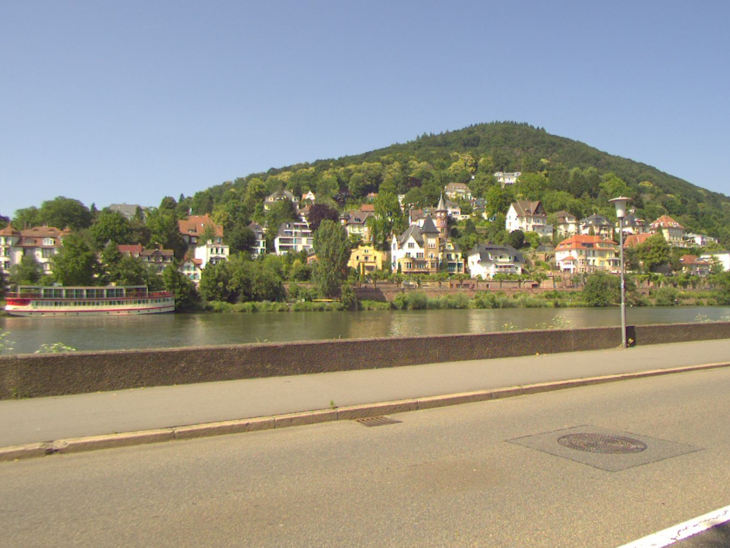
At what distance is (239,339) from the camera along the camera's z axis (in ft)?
32.5

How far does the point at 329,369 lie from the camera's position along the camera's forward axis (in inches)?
406

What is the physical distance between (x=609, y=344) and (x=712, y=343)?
2.92 meters

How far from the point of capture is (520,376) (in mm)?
9420

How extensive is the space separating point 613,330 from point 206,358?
11.1m

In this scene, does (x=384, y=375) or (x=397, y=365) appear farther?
(x=397, y=365)

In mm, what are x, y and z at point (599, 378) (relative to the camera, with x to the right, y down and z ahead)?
(4306, 1855, 9925)

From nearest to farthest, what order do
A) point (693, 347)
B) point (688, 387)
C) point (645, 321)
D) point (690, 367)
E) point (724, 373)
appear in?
1. point (688, 387)
2. point (724, 373)
3. point (690, 367)
4. point (693, 347)
5. point (645, 321)

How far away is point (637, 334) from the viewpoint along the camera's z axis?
15.5 metres

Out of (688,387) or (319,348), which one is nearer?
(688,387)

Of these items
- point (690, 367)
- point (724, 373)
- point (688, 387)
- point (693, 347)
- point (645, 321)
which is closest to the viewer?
point (688, 387)

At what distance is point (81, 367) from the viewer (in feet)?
27.2

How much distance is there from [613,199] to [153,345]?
12335 millimetres

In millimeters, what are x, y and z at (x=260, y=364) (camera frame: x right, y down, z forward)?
(-1863, 1554, 9700)

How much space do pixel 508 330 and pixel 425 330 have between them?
2.25 m

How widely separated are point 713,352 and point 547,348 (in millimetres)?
3879

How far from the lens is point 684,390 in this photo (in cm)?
846

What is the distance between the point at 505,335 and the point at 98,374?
8661 mm

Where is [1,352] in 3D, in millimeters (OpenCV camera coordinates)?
(-6057, 1260, 9133)

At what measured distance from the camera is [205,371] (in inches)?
364

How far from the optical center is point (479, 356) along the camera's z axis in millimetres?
12102

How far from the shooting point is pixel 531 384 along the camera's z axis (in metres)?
9.06

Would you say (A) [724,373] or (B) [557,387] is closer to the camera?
(B) [557,387]
